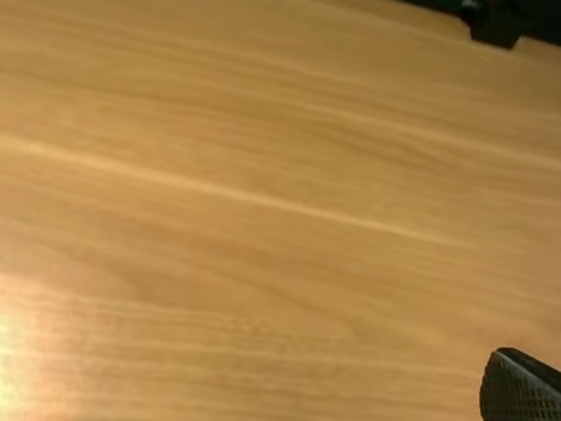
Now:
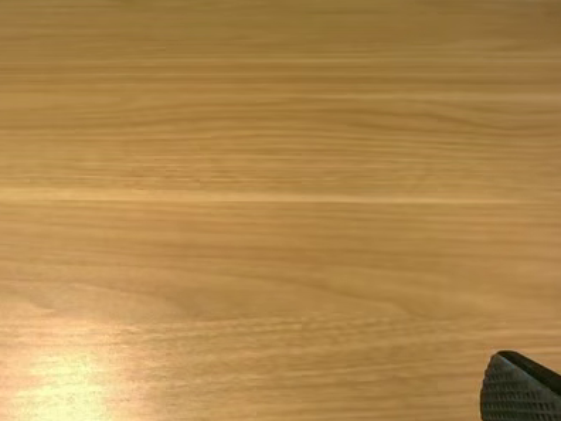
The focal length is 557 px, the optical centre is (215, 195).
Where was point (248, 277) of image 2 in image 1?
[208, 270]
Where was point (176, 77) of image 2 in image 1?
[166, 54]
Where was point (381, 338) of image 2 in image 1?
[327, 354]
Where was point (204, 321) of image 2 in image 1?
[157, 305]
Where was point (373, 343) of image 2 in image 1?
[318, 358]
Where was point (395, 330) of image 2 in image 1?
[342, 349]
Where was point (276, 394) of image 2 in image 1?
[218, 392]
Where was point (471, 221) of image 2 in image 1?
[427, 257]
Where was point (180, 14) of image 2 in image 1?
out of view
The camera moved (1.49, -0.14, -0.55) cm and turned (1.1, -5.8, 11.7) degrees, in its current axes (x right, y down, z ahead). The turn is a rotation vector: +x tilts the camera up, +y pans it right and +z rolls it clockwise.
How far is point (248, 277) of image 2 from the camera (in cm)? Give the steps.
Match in image 1: (208, 270)
Lens distortion: small
Without the rotation = (208, 270) rotated by (-1.1, 5.8, -11.7) degrees = (281, 275)
Shift in x = 281 − 248 = 33 px
Pixels from centre = 281 − 215 = 66 px
Depth = (focal length × move right − pixels from centre × move ahead) / shift = (557 × 1.49 − 66 × (-0.55)) / 33 = (829.93 − (-36.3)) / 33 = 866.23 / 33 = 26.2 cm
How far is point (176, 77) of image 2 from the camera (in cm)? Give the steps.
Match in image 1: (166, 54)
Lens distortion: small
Without the rotation = (166, 54) rotated by (-1.1, 5.8, -11.7) degrees = (196, 73)
Shift in x = 196 − 176 = 20 px
Pixels from centre = 196 − 215 = -19 px
Depth = (focal length × move right − pixels from centre × move ahead) / shift = (557 × 1.49 − (-19) × (-0.55)) / 20 = (829.93 − 10.45) / 20 = 819.48 / 20 = 41.0 cm
